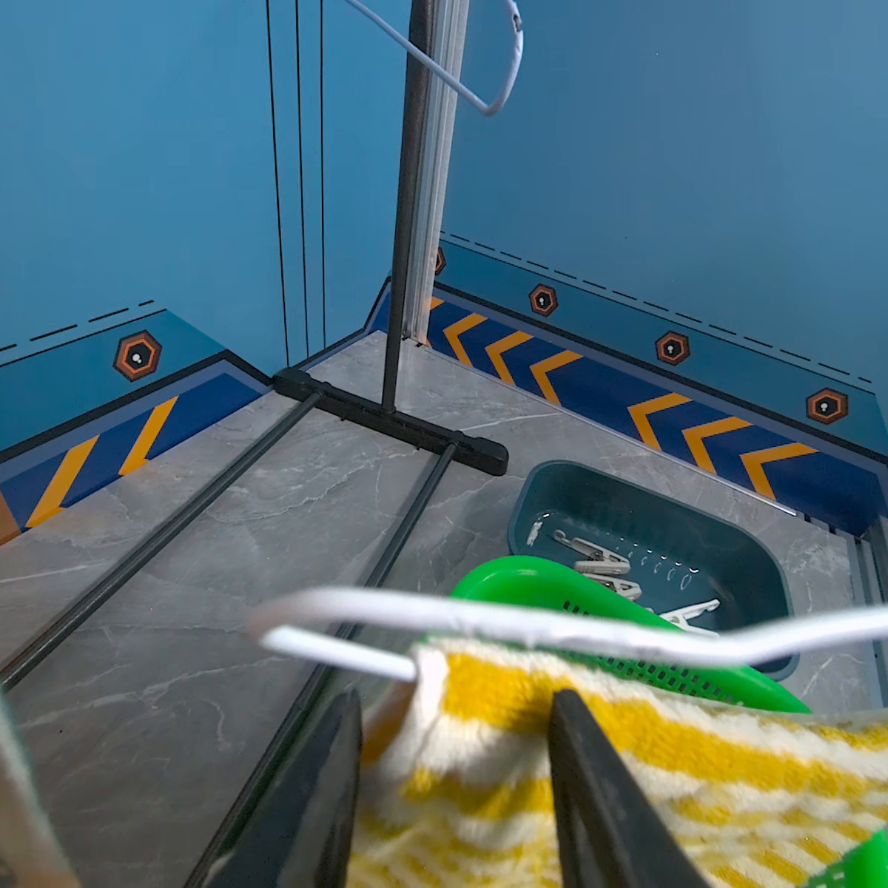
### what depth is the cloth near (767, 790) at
around 10.5 centimetres

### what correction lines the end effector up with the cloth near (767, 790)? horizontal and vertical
right by 6.5 centimetres / down by 2.2 centimetres

